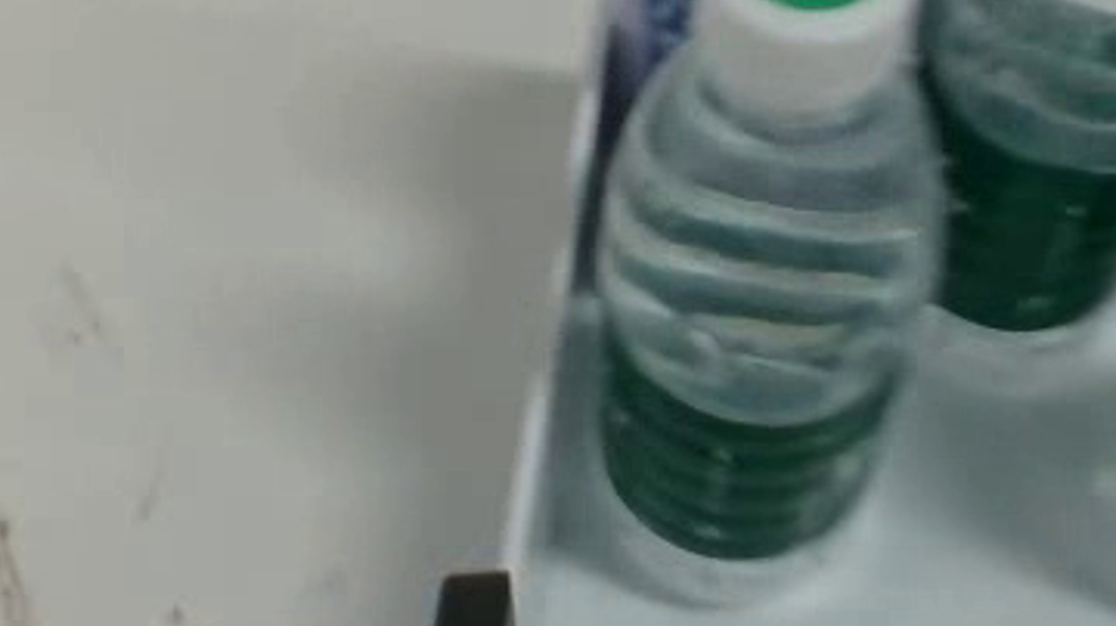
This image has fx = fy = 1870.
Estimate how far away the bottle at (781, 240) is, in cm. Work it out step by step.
Real size ≈ 5.7 cm
Edge pixels: (602, 240), (937, 240)
Size in pixels = 937 - 602 = 335 px
Depth = focal length * real size / size in pixels = 1870 * 5.7 / 335 = 31.8 cm
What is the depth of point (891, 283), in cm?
31.5
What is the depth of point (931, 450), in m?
0.444
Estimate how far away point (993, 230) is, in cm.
39.1
